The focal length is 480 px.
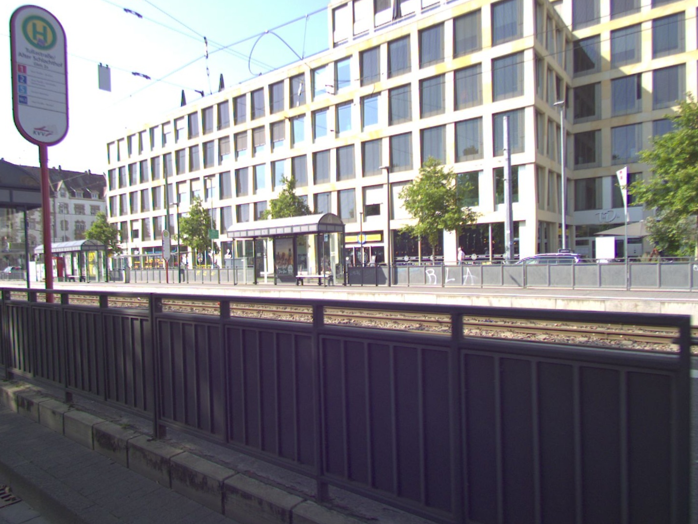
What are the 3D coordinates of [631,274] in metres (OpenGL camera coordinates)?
(8.05, -0.35, -14.83)

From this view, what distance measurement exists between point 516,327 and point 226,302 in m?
10.8

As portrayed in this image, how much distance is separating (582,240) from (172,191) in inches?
1731

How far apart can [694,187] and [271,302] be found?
722 inches

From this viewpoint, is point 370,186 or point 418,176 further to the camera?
point 370,186

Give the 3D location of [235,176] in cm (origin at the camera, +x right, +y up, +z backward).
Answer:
(-1226, 893, -5124)

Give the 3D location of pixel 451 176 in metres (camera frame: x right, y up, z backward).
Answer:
(6.20, 5.07, -30.46)

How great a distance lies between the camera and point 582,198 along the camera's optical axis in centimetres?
4260

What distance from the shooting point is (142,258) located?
62.2m

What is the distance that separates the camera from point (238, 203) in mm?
50615

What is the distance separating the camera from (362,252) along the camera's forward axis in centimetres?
4227

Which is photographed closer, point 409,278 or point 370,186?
point 409,278

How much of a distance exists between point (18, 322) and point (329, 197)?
3988 centimetres

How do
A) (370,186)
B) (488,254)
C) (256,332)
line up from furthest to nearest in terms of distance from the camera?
(370,186)
(488,254)
(256,332)

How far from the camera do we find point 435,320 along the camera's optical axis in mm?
11102

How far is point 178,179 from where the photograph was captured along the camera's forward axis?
2231 inches

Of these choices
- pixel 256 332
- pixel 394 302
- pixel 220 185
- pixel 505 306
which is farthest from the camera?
pixel 220 185

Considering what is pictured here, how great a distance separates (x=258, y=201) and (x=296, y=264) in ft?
92.3

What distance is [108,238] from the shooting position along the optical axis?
54676 millimetres

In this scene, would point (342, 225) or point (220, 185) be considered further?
point (220, 185)

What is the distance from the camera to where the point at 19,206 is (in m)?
8.95

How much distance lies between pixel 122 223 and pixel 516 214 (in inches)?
2057

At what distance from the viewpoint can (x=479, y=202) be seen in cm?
3618
